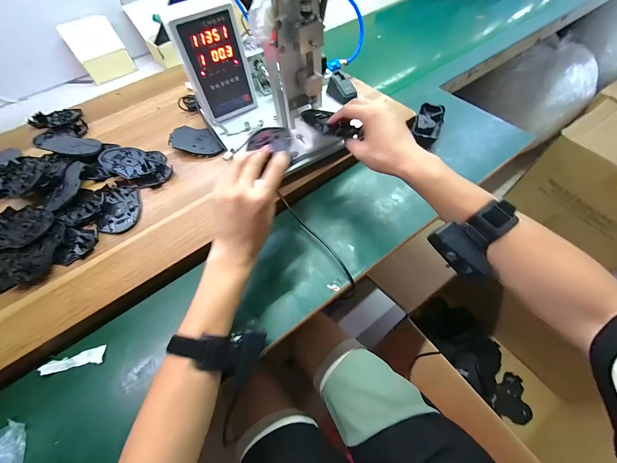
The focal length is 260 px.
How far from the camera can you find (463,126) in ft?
1.776

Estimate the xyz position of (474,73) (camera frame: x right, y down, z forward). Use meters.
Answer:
(0.447, -0.426, 0.702)

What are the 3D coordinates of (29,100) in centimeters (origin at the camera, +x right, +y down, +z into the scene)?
(-83.3, -39.0, 77.7)

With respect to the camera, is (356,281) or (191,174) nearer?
(356,281)

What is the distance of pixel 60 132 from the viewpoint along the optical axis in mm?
592

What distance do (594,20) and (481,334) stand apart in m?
1.365

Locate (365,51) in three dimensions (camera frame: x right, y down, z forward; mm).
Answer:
(252, -793, 1146)

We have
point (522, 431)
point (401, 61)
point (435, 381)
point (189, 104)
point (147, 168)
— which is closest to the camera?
point (147, 168)

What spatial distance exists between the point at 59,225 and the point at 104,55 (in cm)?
60.4

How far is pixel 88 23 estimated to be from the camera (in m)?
0.699

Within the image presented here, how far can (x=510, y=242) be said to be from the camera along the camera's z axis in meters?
0.299

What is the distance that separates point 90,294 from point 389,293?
0.659 meters

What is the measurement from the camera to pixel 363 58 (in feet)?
3.842

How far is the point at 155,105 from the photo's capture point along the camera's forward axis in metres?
0.647

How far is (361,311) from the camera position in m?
1.107

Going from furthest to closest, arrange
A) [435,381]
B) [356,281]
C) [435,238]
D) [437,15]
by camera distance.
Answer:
[437,15], [435,381], [356,281], [435,238]

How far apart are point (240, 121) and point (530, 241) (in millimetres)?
512

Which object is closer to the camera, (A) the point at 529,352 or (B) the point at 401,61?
(A) the point at 529,352

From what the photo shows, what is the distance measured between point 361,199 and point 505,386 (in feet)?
3.183

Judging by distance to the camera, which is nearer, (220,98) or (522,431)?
(220,98)

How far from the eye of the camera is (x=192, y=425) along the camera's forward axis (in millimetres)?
260

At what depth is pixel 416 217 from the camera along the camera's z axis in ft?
1.473

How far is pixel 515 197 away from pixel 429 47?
79.9cm
